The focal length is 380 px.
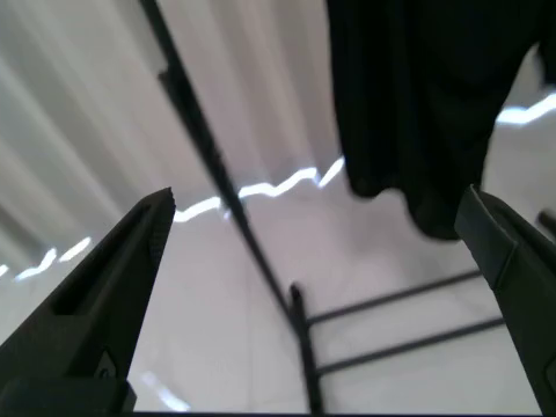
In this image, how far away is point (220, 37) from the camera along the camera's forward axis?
1122 mm

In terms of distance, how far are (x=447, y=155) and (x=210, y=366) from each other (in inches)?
30.06

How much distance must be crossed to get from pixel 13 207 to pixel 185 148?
65.7 cm

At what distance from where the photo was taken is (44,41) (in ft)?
3.47

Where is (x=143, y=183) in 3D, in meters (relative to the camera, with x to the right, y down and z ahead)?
(-0.507, -0.094, 1.422)

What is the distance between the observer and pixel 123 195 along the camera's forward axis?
55.82 inches

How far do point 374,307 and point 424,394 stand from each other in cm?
23.9

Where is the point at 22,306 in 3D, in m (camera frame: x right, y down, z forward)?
(-0.913, 0.351, 1.347)

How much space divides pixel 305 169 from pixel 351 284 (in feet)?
1.85

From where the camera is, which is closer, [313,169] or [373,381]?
[373,381]

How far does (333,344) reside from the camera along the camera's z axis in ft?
3.05

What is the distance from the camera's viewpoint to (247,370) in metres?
0.94

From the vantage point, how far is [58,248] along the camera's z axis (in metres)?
1.51

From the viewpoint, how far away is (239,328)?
1.03m

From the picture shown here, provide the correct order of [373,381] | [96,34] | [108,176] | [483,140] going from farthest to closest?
[108,176] > [96,34] > [373,381] > [483,140]

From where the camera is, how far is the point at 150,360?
3.384 feet

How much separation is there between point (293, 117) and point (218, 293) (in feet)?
2.15

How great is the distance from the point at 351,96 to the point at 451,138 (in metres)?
0.18

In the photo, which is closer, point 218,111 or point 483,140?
point 483,140

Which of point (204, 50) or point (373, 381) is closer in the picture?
point (373, 381)

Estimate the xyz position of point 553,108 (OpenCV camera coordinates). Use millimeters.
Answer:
(981, -358, 1310)

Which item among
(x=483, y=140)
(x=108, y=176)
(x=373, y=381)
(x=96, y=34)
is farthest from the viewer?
(x=108, y=176)

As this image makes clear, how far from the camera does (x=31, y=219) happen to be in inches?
55.37
